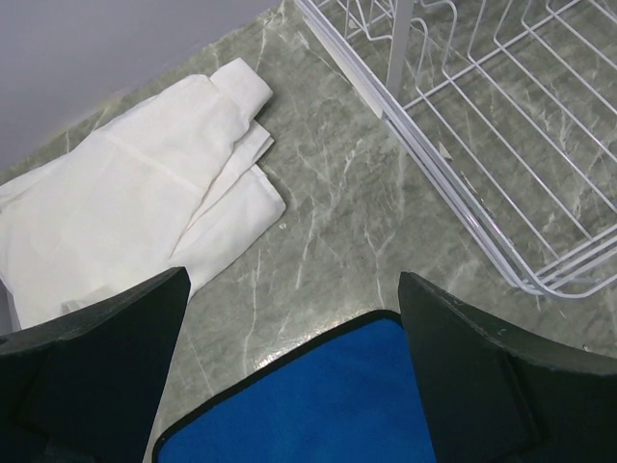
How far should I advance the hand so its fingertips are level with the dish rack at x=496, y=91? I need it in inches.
~10.7in

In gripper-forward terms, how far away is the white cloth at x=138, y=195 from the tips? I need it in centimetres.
~21.4cm

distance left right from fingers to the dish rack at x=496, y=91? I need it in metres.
0.193m to the right

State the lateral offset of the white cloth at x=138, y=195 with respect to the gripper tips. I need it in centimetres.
18.4cm to the left

